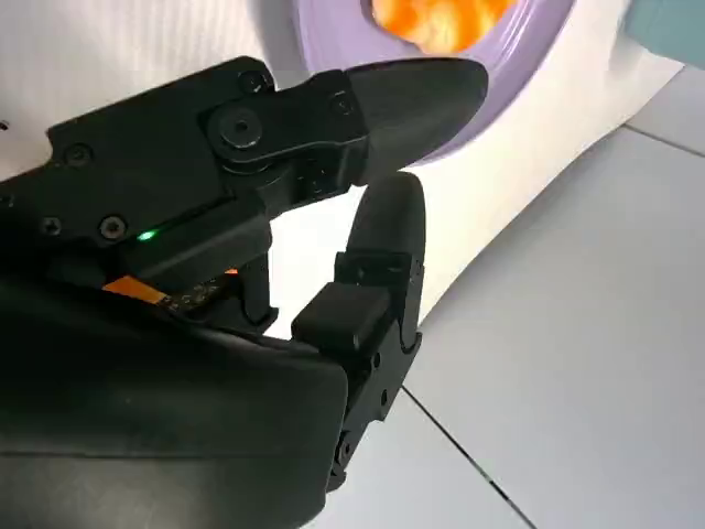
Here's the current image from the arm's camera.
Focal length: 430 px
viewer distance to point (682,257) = 17.2 inches.
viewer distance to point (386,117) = 3.1 inches.
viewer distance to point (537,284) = 18.7 inches.
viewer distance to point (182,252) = 2.6 inches.
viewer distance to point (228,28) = 6.6 inches.
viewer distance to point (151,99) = 2.6 inches.
